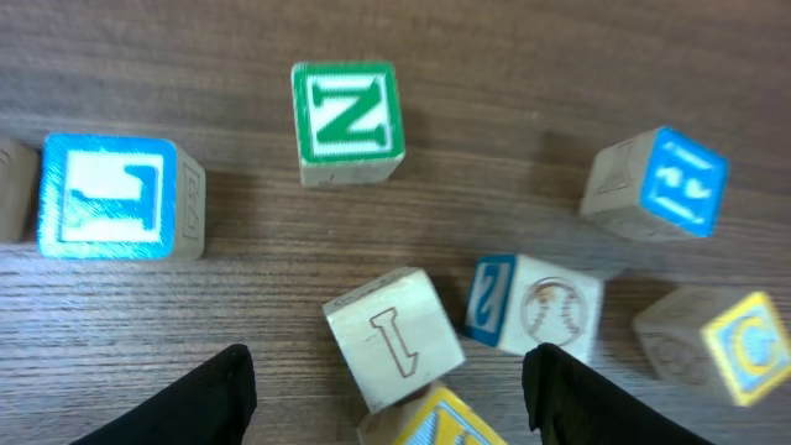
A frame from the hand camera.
### If a vertical crop line were drawn between the tilted blue-faced cube at (654, 183) and the baseball cube at (533, 303), which side, right or left, should you keep to retain the baseball cube at (533, 303)?
left

### A speaker who always confuses left and right asks for 'the left one' of the baseball cube at (533, 303) and the tilted blue-faced cube at (654, 183) in this picture. Which do they actually want, the tilted blue-faced cube at (654, 183) or the baseball cube at (533, 303)?
the tilted blue-faced cube

### If y counts upward from the bottom of the image, does min(y of the tilted blue-faced cube at (654, 183), y of the baseball cube at (533, 303)) equal the y of the tilted blue-faced cube at (654, 183)?
no

### If the camera pans steadily, which direction, right or left, makes the yellow-trimmed cube at (716, 346) drop out of view soonest?
left

